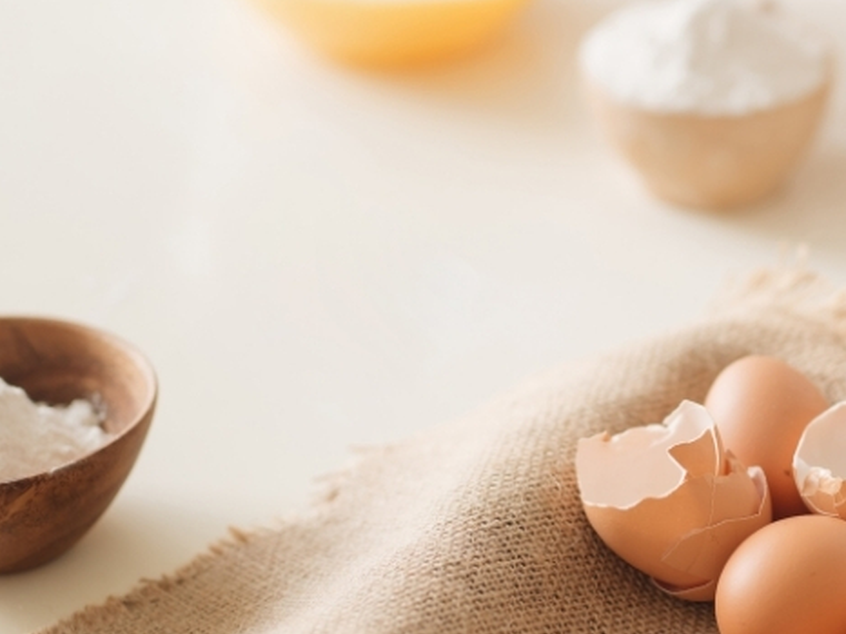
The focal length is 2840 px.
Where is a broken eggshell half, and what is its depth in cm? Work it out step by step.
Pixel: (672, 500)
Edges: (592, 435), (734, 549)
Size in the image = √((734 - 592)² + (549 - 435)²) = 182 px
Real size ≈ 5.4 cm
Distance = focal length · real size / size in the image = 2840 · 5.4 / 182 = 84.3 cm
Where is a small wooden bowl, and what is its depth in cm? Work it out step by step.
Pixel: (712, 148)
Edges: (609, 140), (806, 149)
Size in the image = √((806 - 609)² + (149 - 140)²) = 197 px
Real size ≈ 7.3 cm
Distance = focal length · real size / size in the image = 2840 · 7.3 / 197 = 105.2 cm
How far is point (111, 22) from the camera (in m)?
1.197
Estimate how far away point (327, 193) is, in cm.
108.4
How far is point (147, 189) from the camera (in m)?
1.081
